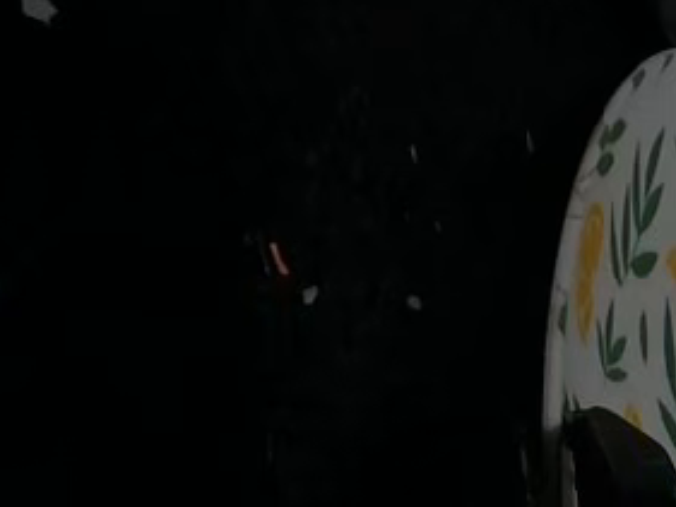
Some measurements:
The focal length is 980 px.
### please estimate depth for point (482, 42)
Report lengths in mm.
149 mm

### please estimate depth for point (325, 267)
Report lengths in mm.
103 mm

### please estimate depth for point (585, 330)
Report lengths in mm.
126 mm

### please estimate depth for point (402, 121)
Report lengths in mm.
125 mm

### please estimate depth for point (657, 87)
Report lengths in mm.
152 mm

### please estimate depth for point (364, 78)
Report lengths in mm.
127 mm

